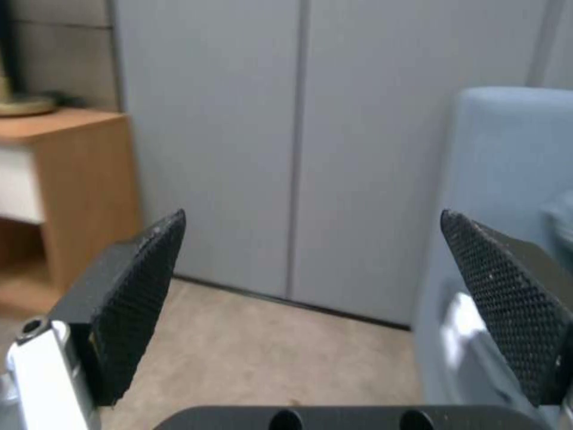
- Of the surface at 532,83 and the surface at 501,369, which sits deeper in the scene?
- the surface at 532,83
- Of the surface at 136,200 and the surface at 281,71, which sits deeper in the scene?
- the surface at 136,200
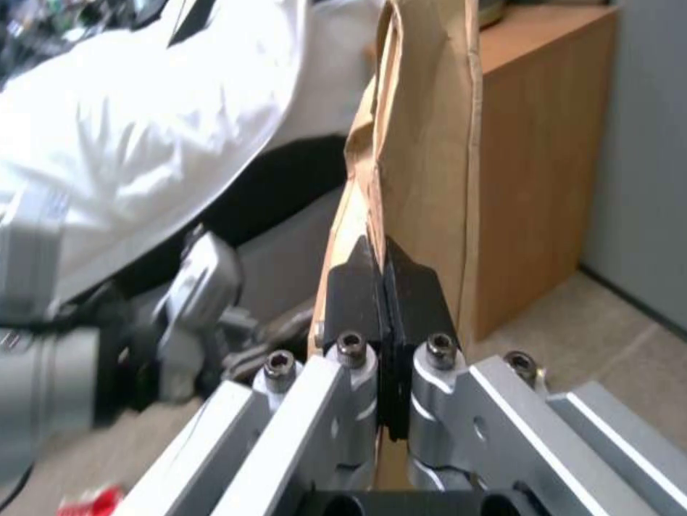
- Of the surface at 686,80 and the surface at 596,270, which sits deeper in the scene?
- the surface at 596,270
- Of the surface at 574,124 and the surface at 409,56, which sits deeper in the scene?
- the surface at 574,124
